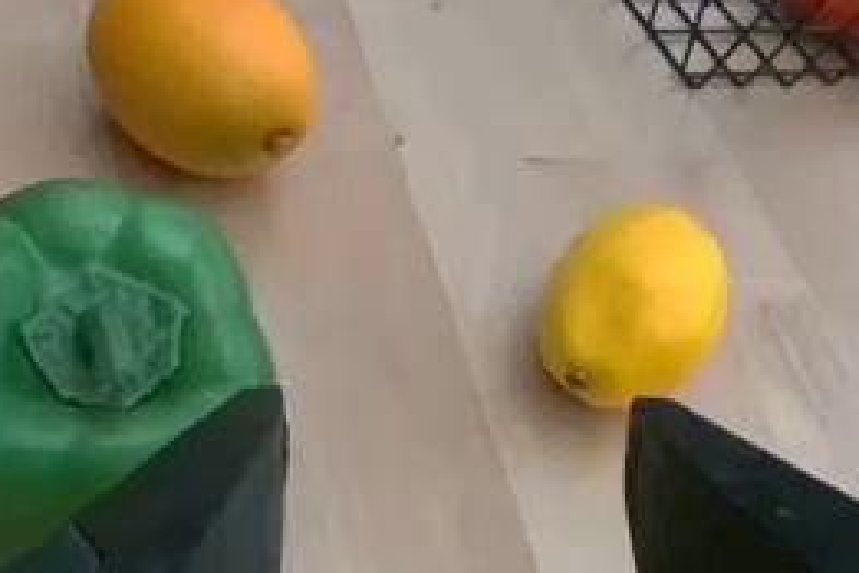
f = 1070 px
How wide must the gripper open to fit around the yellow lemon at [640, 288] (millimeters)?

Something like 61 mm.

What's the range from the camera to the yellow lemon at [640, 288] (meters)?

It's about 0.290 m away.

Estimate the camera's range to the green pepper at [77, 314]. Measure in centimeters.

19.7 cm, roughly.

